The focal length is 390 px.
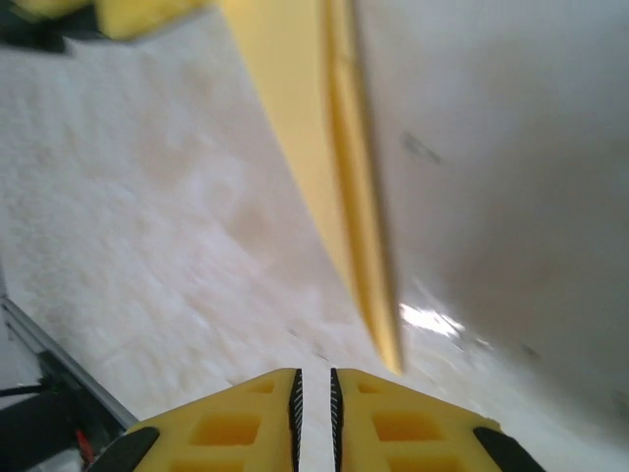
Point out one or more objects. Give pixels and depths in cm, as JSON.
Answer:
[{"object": "table", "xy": [432, 319], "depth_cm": 11.1}, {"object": "paper plane", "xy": [306, 118], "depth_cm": 12.7}]

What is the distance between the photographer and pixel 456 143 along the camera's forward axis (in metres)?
0.097

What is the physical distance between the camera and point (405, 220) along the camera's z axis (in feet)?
0.363

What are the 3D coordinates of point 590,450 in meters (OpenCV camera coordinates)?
(0.065, 0.050, 0.090)

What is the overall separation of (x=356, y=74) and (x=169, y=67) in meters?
0.103

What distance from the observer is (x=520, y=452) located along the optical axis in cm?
5.7

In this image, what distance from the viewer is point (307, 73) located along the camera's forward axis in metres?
0.123

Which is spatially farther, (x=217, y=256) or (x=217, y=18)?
(x=217, y=256)

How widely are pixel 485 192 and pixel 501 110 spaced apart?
19mm

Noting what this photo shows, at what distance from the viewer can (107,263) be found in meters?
0.269

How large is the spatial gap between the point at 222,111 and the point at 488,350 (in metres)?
0.127

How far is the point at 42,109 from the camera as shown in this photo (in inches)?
11.65

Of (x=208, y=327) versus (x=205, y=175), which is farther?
(x=208, y=327)

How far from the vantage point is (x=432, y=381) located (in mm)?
115

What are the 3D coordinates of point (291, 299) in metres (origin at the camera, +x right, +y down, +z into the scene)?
(-0.009, 0.023, 0.149)

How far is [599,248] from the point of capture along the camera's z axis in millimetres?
81

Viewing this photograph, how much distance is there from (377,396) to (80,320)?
13.70 inches

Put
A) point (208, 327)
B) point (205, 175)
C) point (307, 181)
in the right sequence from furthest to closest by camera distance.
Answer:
point (208, 327), point (205, 175), point (307, 181)
